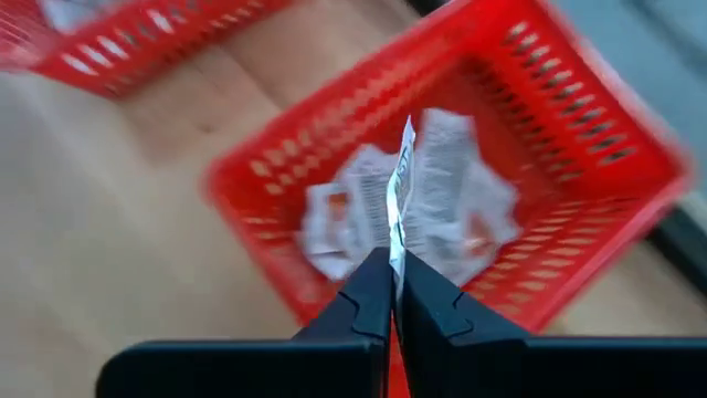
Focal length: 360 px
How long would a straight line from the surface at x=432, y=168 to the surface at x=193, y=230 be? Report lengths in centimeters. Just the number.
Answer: 11.8
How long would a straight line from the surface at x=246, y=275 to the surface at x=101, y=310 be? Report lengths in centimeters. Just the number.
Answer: 6.4
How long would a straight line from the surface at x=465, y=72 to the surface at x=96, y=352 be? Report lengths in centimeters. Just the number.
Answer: 22.0
